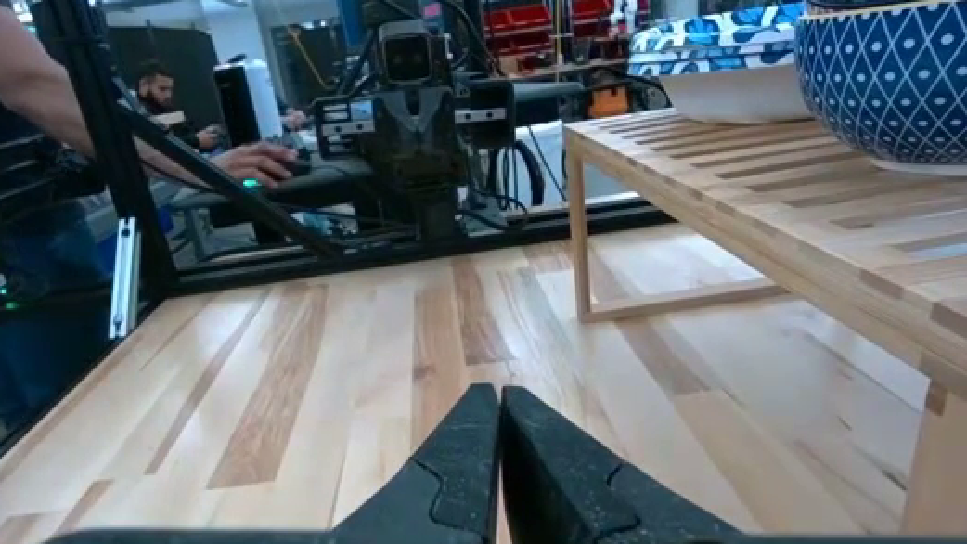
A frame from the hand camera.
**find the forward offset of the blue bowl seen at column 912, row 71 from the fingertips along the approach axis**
10.9 cm

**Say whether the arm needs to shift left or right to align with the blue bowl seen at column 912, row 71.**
Right

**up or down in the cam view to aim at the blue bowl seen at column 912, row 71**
Up

